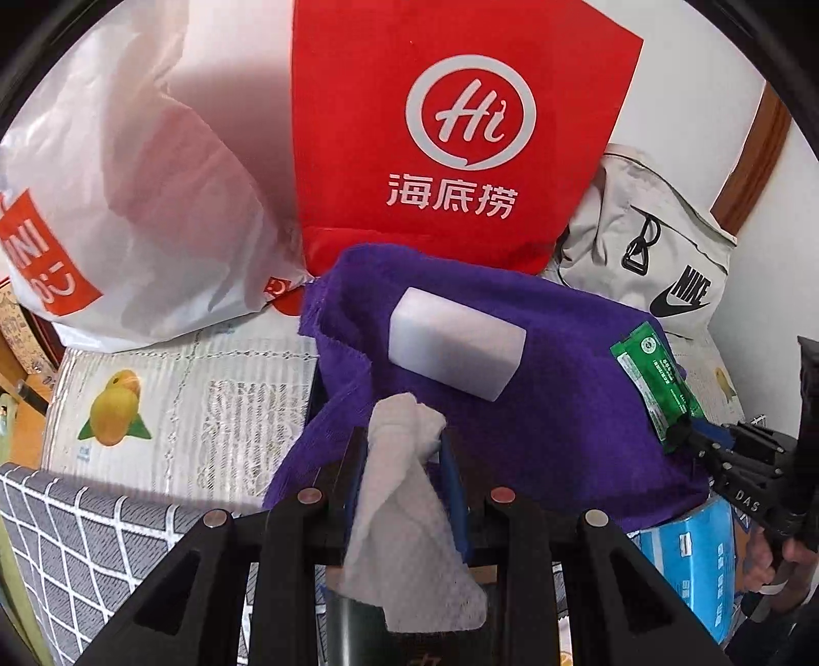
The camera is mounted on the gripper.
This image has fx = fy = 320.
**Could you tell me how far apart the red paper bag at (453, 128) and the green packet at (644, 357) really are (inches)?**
The distance is about 10.6 inches.

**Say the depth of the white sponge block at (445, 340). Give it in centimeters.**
Around 18.4 centimeters.

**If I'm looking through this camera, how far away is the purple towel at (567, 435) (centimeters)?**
The depth is 21.0 centimeters.

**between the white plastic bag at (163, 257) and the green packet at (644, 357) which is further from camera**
Farther: the green packet

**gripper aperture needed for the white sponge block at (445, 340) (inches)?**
It's about 2.1 inches across.

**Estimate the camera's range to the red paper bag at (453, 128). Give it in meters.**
It's 0.159 meters away.

